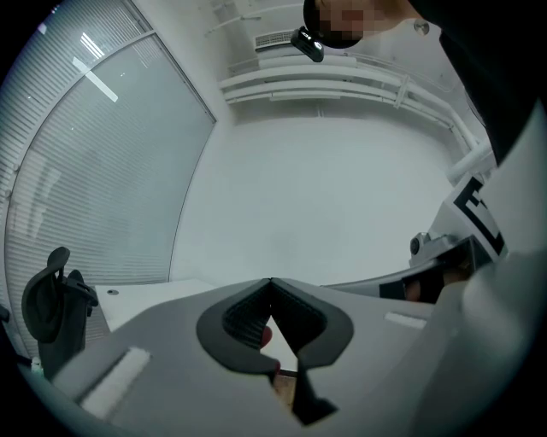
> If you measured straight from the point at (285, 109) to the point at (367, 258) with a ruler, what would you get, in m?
1.821 m
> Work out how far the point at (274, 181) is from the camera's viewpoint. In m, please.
1.115 m
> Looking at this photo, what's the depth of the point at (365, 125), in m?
1.082 m
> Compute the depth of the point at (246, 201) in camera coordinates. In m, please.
1.121 m
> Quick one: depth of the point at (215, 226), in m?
1.124 m
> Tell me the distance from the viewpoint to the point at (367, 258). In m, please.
0.837 m
